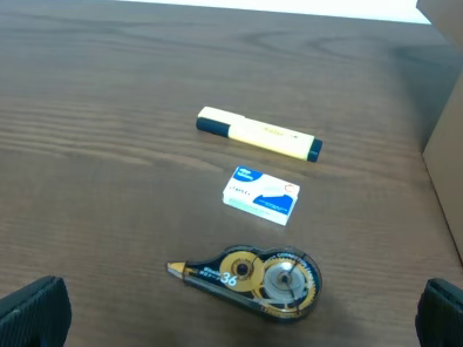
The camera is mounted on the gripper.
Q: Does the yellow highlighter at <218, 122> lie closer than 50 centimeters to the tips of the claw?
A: yes
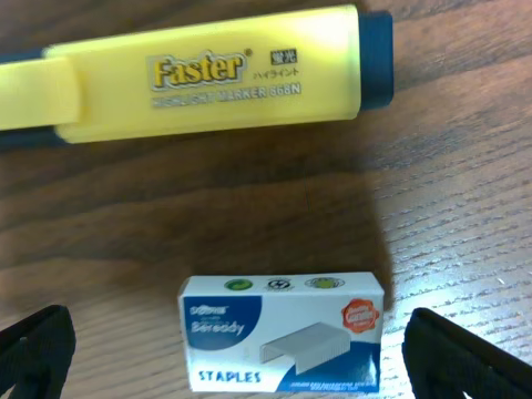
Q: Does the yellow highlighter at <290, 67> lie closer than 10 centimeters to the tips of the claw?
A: yes
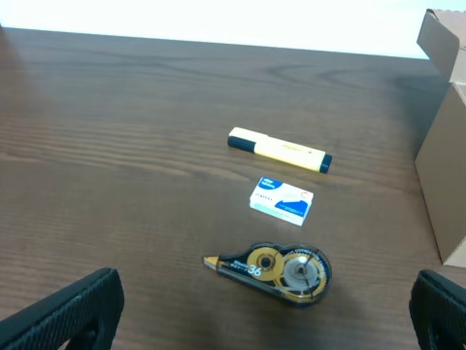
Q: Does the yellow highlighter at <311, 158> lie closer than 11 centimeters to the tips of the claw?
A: no
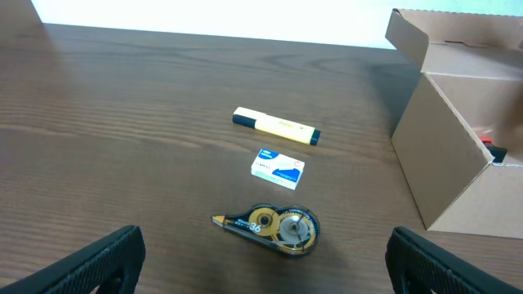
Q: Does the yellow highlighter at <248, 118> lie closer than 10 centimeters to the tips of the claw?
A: no
